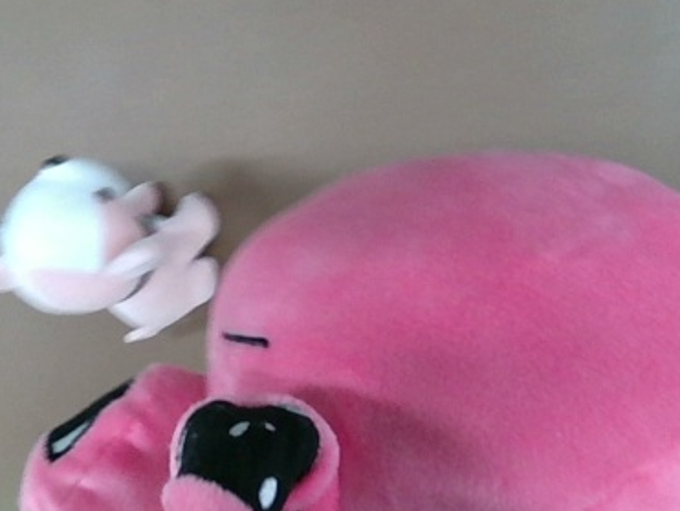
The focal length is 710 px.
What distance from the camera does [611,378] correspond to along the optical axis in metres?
0.18

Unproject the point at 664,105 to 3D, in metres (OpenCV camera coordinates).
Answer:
(0.206, -0.096, 0.469)

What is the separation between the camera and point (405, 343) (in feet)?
0.61

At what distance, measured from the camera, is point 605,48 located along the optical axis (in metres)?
0.47

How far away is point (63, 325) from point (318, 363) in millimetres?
592

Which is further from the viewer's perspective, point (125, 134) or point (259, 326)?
point (125, 134)

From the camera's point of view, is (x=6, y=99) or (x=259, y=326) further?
(x=6, y=99)

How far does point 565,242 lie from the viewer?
0.20 m

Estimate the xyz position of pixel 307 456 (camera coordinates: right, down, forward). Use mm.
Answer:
(-7, 40, 140)

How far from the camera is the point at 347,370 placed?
0.18 metres

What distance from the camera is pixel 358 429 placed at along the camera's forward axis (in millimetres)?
175

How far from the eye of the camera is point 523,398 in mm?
179

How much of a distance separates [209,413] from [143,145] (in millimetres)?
517

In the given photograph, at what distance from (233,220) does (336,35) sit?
174mm

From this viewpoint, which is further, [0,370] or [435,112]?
[0,370]

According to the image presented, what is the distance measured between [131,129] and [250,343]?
47.7cm

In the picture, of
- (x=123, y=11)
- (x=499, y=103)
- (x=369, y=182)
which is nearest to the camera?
(x=369, y=182)

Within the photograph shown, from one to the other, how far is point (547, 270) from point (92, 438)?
0.427 ft

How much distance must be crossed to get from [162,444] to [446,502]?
0.249 feet

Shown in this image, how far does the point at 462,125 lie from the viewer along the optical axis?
518 millimetres

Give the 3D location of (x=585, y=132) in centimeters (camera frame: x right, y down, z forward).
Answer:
(16.4, -8.2, 49.0)

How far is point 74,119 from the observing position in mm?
643

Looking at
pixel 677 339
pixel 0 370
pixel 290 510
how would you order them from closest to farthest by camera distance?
1. pixel 290 510
2. pixel 677 339
3. pixel 0 370
